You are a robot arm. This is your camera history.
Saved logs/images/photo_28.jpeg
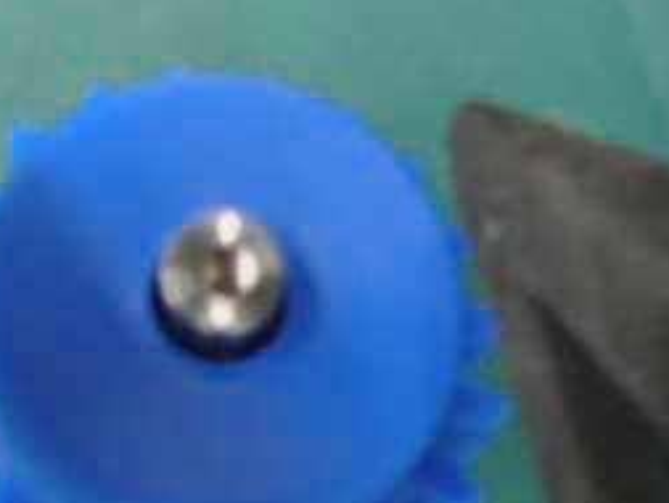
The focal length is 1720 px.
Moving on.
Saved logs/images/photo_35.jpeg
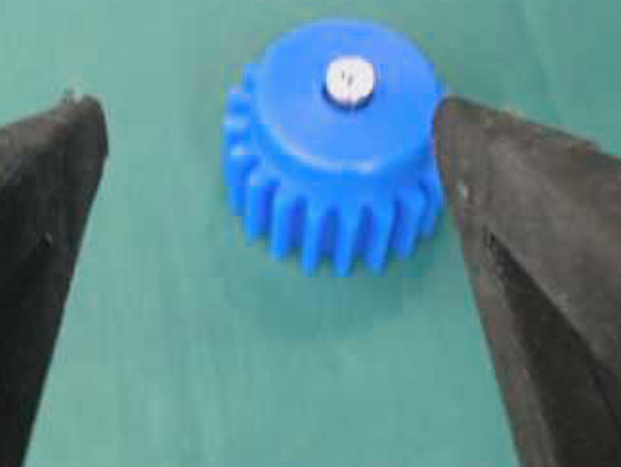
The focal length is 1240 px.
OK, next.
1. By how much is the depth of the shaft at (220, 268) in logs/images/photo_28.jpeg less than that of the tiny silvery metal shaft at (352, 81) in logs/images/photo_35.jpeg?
6.3 in
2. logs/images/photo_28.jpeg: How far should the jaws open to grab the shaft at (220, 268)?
~0.5 in
